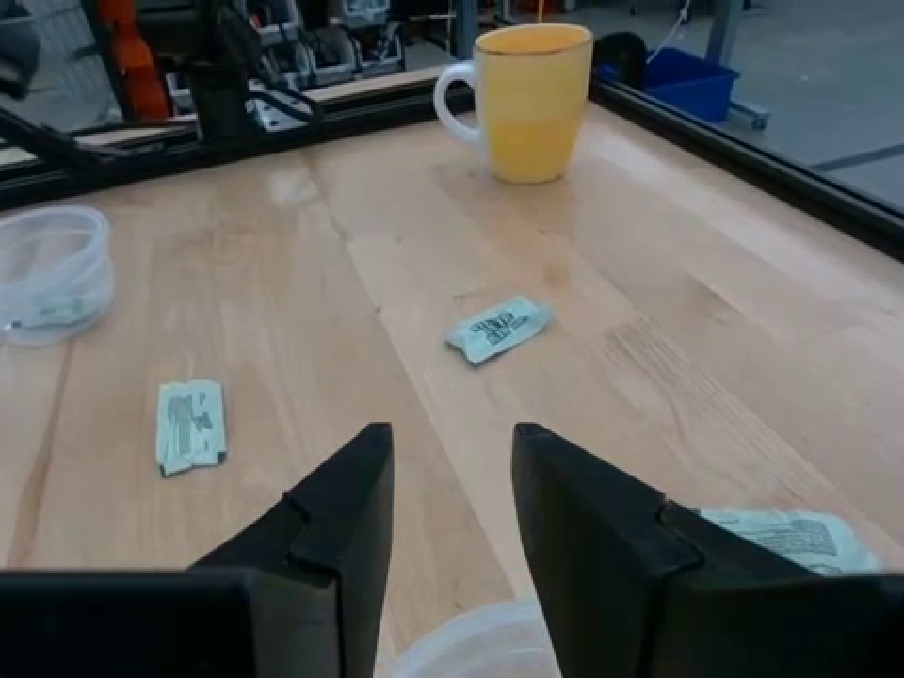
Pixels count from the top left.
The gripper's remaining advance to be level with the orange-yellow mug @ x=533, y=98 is 0.366 m.
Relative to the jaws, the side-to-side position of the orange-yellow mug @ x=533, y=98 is 0.090 m right.
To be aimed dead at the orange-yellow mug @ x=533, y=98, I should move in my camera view up.
